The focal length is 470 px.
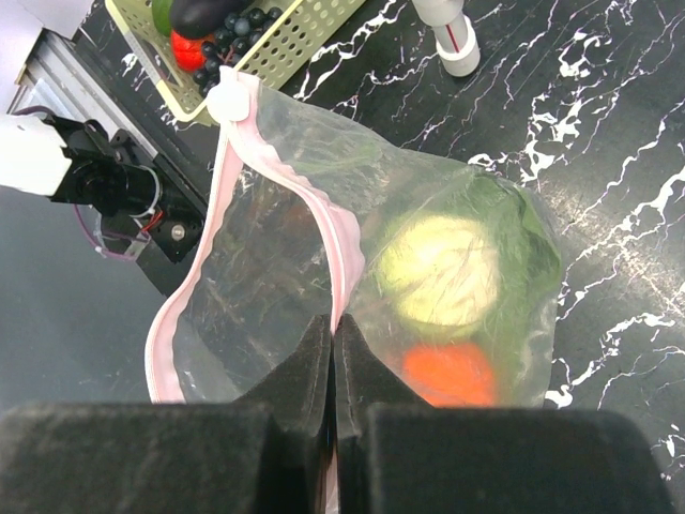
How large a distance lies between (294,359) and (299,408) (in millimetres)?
26

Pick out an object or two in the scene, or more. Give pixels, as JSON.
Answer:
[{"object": "pink zipper", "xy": [313, 209]}, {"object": "zip-top bag", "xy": [291, 268]}, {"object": "pale green round fruit", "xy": [441, 268]}, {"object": "orange ball", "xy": [446, 373]}]

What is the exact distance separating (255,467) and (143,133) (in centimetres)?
65.2

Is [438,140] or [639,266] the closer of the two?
[639,266]

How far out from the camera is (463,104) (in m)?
0.445

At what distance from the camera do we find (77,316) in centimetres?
64.1

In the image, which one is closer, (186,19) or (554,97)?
(554,97)

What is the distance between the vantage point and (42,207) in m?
0.678

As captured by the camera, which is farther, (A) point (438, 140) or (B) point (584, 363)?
(A) point (438, 140)

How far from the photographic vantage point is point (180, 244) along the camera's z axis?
1.861ft

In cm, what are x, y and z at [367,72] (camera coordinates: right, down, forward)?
(2.6, -19.2, 48.4)

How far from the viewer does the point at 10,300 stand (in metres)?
0.700

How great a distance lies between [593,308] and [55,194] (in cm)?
50.9

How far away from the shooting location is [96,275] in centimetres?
62.8

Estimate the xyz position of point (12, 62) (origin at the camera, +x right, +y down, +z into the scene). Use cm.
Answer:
(-49.0, -28.8, 68.0)

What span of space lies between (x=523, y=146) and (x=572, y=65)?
79mm

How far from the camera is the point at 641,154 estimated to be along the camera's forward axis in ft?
1.267

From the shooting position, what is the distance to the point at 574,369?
0.400 m
